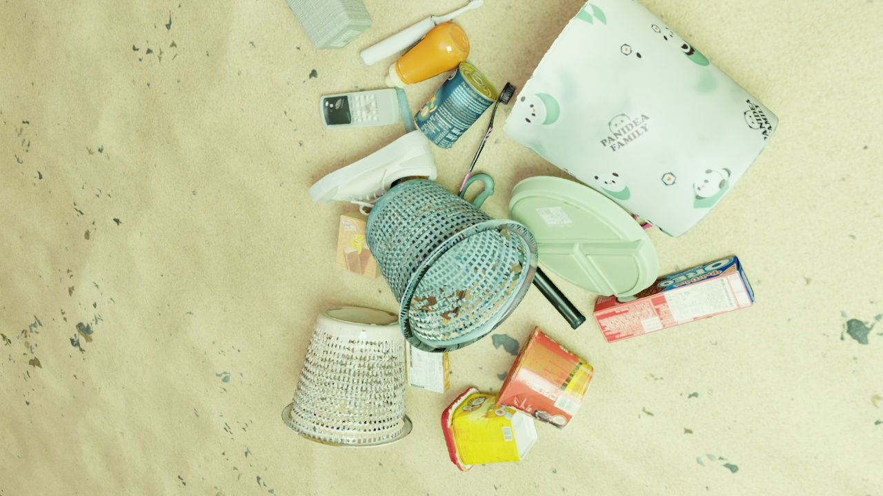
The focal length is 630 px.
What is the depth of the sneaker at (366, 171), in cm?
103.4
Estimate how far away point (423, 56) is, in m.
0.930
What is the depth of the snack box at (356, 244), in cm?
106.3
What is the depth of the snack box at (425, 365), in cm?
111.0
